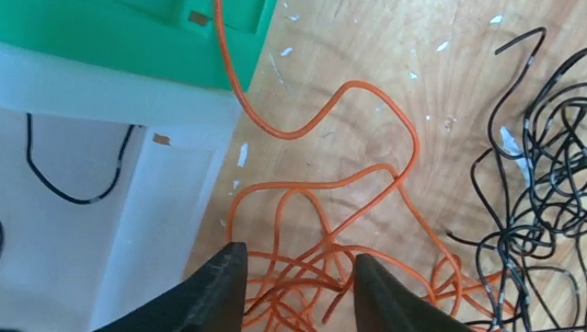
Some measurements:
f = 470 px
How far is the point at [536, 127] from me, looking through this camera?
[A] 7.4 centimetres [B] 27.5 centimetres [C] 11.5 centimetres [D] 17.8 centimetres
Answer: [D] 17.8 centimetres
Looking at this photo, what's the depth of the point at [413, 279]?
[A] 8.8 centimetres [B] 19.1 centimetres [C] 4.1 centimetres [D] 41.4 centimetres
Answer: [B] 19.1 centimetres
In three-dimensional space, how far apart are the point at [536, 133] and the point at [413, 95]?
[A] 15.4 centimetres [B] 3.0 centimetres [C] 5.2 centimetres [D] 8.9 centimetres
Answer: [C] 5.2 centimetres
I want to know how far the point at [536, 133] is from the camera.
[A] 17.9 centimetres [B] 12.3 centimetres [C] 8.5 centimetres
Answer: [A] 17.9 centimetres
